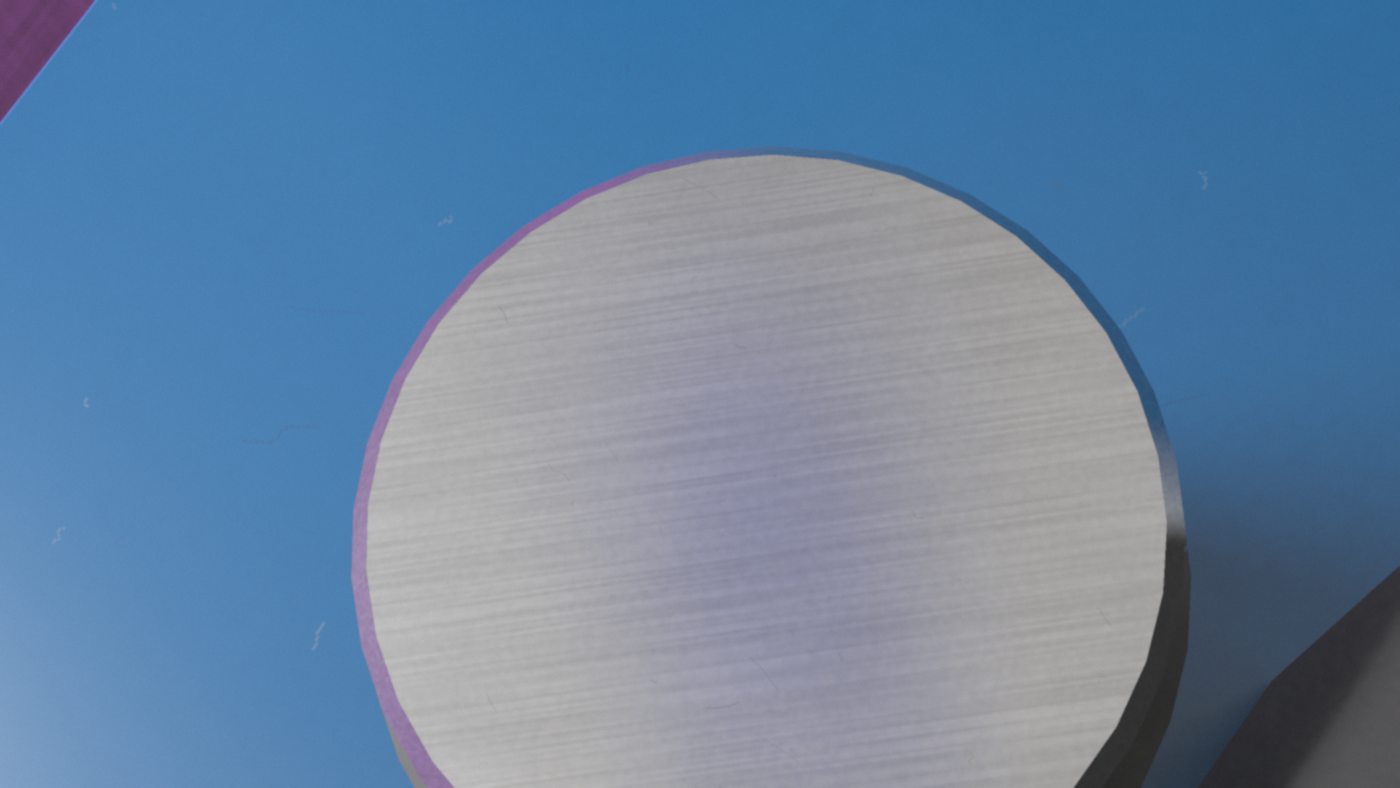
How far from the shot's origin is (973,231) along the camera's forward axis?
0.176 metres

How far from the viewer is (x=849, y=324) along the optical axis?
0.174 meters

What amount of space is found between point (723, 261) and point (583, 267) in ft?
0.046

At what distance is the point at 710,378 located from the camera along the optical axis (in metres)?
0.173

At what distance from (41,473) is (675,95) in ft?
0.426

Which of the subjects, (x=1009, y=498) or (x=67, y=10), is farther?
(x=67, y=10)

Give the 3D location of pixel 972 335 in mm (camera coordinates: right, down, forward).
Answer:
(26, -6, 173)

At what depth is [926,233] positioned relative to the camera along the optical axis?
0.177m

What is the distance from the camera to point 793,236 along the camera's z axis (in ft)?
0.583

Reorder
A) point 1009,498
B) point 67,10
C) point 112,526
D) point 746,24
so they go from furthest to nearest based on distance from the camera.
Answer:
1. point 67,10
2. point 746,24
3. point 112,526
4. point 1009,498

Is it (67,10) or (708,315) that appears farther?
(67,10)

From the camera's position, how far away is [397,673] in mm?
166

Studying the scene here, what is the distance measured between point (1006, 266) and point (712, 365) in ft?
0.099

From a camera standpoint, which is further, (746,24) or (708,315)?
(746,24)

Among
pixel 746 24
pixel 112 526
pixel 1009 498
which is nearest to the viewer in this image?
pixel 1009 498

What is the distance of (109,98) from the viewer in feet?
1.102

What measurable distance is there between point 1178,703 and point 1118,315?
6.6cm

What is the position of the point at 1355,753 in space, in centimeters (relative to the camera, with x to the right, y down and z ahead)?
(5.2, 2.9, 14.3)

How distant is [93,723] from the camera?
0.969 feet

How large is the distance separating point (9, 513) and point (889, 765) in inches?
7.98

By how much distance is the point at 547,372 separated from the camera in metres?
0.175

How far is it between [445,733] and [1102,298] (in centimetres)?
17.4

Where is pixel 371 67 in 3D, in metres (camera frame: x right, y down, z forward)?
(-0.061, -0.061, 0.333)
